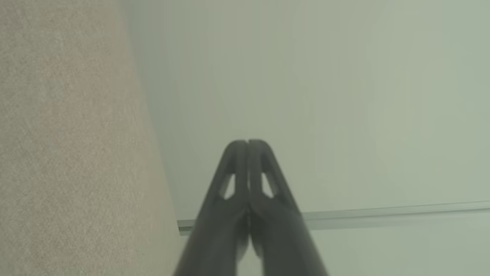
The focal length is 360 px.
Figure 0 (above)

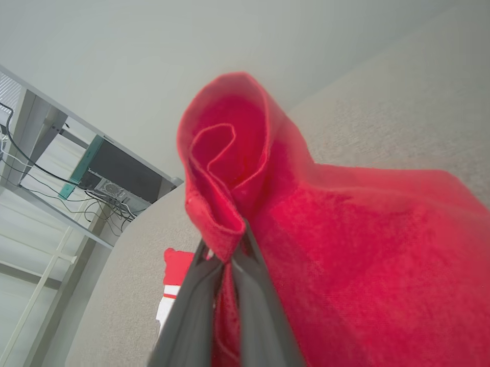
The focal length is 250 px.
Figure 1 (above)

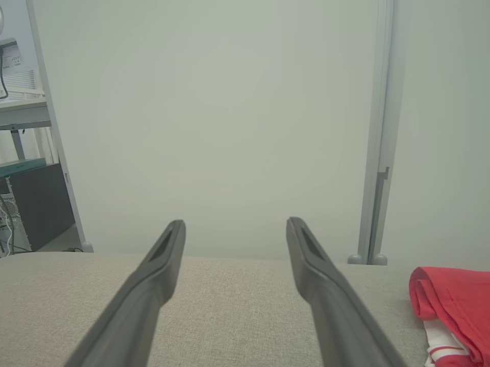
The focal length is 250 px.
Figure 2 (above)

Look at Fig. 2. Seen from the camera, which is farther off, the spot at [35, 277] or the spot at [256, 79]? the spot at [256, 79]
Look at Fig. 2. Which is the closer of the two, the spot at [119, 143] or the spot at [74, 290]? the spot at [74, 290]
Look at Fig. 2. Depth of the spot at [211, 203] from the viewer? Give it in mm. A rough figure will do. 820 mm
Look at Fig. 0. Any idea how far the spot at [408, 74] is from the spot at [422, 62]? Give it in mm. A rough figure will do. 38 mm
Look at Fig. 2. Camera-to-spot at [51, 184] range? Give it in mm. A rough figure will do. 1624 mm
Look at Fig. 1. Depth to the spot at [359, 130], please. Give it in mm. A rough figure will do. 240 mm
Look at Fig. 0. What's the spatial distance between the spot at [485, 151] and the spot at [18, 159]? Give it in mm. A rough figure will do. 961 mm
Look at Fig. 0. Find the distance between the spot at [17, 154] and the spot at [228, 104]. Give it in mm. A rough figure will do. 636 mm
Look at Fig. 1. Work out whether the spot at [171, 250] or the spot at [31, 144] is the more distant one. the spot at [31, 144]
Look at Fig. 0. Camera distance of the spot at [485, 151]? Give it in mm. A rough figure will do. 850 mm
